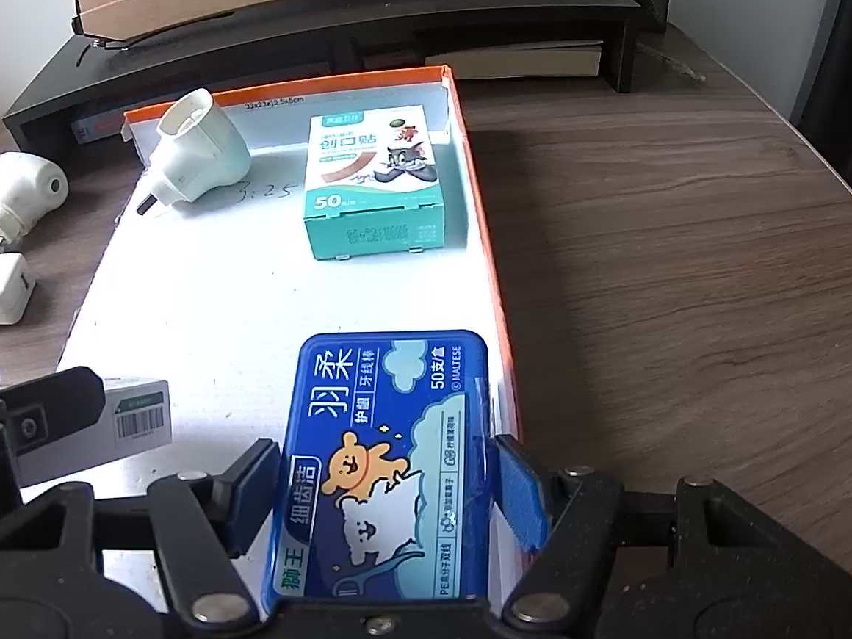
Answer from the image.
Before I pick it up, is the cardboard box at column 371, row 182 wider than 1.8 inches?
yep
